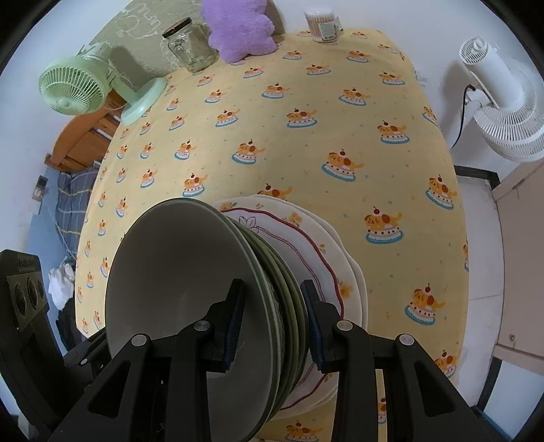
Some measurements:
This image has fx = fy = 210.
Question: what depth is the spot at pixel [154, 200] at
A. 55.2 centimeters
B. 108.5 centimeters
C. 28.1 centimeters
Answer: C. 28.1 centimeters

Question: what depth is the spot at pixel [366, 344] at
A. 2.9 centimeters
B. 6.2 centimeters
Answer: B. 6.2 centimeters

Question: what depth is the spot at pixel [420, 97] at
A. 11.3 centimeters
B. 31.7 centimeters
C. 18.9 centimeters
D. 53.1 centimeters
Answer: C. 18.9 centimeters

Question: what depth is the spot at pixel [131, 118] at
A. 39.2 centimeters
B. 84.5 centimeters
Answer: A. 39.2 centimeters

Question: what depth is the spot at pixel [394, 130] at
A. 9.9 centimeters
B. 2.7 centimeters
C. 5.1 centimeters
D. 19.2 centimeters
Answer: D. 19.2 centimeters

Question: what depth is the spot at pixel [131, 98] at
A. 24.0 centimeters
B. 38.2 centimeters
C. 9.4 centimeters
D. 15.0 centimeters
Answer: B. 38.2 centimeters

